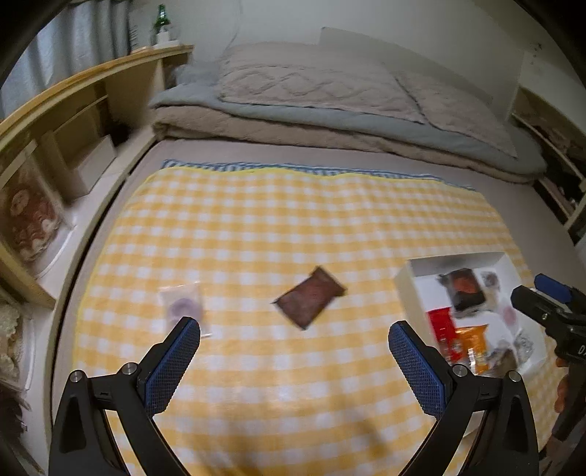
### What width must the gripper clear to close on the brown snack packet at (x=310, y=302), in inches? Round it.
I'd put it at 2 in.

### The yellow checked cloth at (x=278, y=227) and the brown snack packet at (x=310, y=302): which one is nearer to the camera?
the brown snack packet

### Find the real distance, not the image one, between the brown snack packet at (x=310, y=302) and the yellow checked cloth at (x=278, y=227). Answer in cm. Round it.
I'd say 13 cm.

